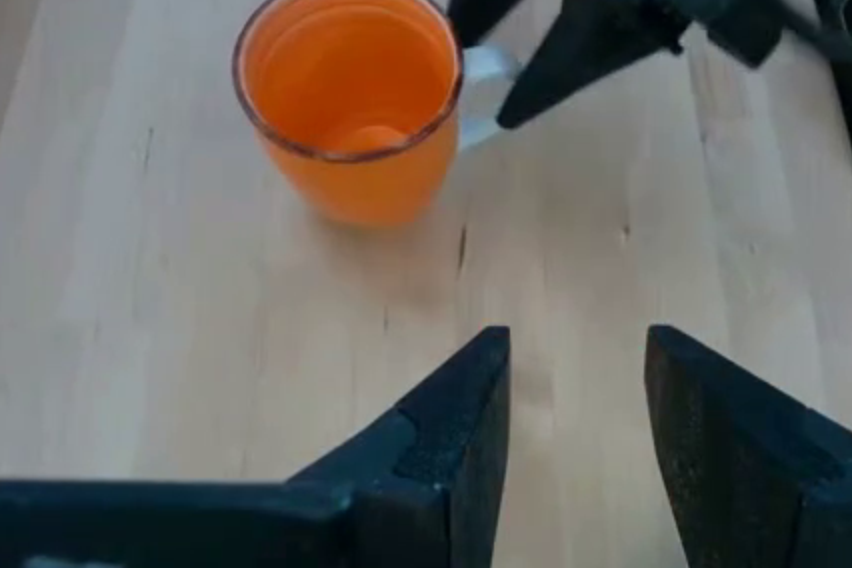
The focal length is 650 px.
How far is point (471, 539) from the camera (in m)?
0.069
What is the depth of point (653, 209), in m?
0.360
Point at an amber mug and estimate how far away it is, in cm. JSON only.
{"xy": [357, 69], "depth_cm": 30.7}
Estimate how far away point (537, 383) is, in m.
0.318
